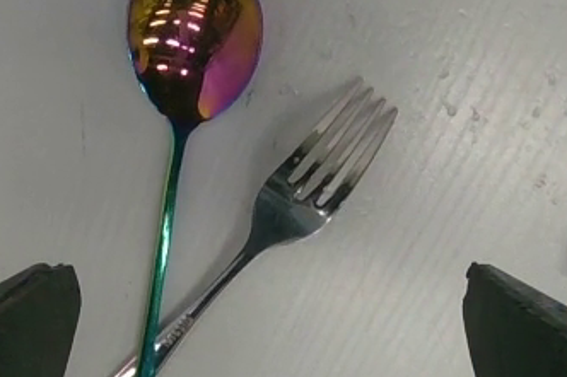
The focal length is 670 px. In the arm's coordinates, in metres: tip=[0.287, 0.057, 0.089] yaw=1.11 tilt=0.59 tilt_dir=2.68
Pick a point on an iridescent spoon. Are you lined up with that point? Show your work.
Iridescent spoon: pixel (193, 11)
Spot straight below the gripper: (268, 199)
Offset right in the picture: about -0.020 m
Offset up in the picture: about 0.056 m
Picture right, in the arm's axes = (cos(yaw), sin(yaw)) = (cos(1.11), sin(1.11)) = (0.445, 0.896)
Picture up, in the arm's axes = (-sin(yaw), cos(yaw)) = (-0.896, 0.445)
Move = offset right * picture right + offset up * picture up = -0.020 * (0.445, 0.896) + 0.056 * (-0.896, 0.445) = (-0.059, 0.007) m
Goal = tip + move = (0.287, 0.057) + (-0.059, 0.007) = (0.228, 0.064) m
Length of the move = sqrt((-0.059)^2 + 0.007^2) = 0.059 m
Lined up (within 0.02 m)? 0.059 >= 0.02, so no
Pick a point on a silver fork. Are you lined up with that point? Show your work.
Silver fork: pixel (304, 191)
Spot straight below the gripper: (268, 199)
Offset right in the picture: about 0.011 m
Offset up in the picture: about 0.002 m
Picture right, in the arm's axes = (cos(yaw), sin(yaw)) = (cos(1.11), sin(1.11)) = (0.445, 0.896)
Picture up, in the arm's axes = (-sin(yaw), cos(yaw)) = (-0.896, 0.445)
Move = offset right * picture right + offset up * picture up = 0.011 * (0.445, 0.896) + 0.002 * (-0.896, 0.445) = (0.003, 0.011) m
Goal = tip + move = (0.287, 0.057) + (0.003, 0.011) = (0.290, 0.068) m
Length of the move = sqrt(0.003^2 + 0.011^2) = 0.011 m
Lined up (within 0.02 m)? 0.011 < 0.02, so yes
